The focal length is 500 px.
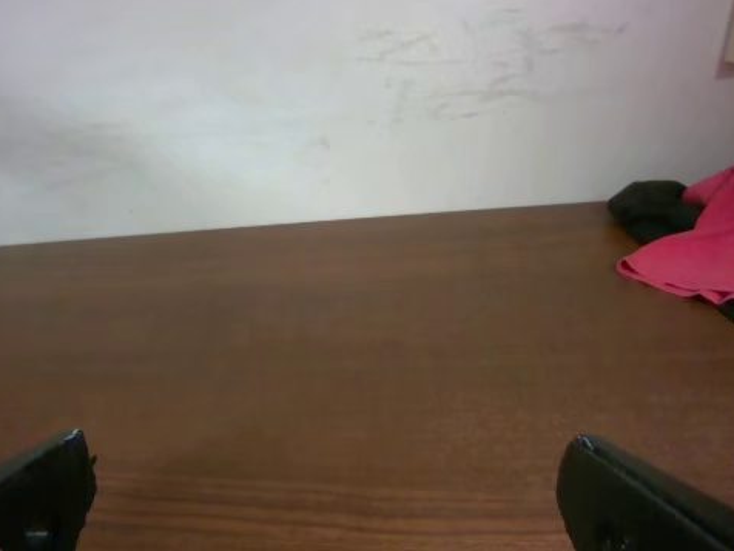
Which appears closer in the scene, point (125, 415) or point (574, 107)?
point (125, 415)

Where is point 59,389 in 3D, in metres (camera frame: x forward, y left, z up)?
(0.384, 0.249, -0.093)

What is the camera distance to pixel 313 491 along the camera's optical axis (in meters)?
0.288

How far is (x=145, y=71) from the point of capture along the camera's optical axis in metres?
0.547

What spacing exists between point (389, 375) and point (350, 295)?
120 mm

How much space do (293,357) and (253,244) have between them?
230mm

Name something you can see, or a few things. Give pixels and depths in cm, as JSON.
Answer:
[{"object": "white wall", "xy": [298, 104], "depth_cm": 56.3}]

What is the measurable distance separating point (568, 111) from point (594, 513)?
55.0cm

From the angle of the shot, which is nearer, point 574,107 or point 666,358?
point 666,358

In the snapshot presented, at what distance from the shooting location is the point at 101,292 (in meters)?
0.520

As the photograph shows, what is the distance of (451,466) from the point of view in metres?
0.297

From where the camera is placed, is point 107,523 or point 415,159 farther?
point 415,159

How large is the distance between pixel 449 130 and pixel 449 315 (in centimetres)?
24.5

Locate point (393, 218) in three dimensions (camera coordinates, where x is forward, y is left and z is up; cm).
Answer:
(61.8, -3.2, 7.0)

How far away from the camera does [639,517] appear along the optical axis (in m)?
0.076

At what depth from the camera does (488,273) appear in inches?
19.07

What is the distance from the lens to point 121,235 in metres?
0.652

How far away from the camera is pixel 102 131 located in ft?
1.909
